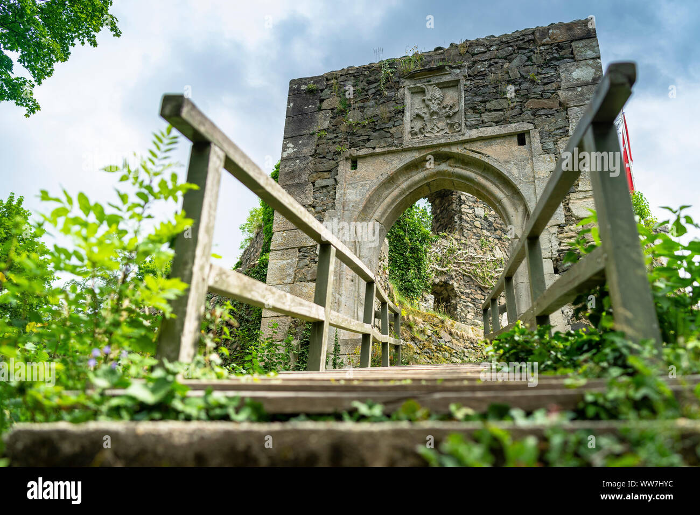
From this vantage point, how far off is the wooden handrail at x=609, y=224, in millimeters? 2052 millimeters
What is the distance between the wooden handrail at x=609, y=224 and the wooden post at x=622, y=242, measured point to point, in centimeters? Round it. 9 centimeters
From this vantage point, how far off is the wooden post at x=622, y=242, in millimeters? 2023 millimeters
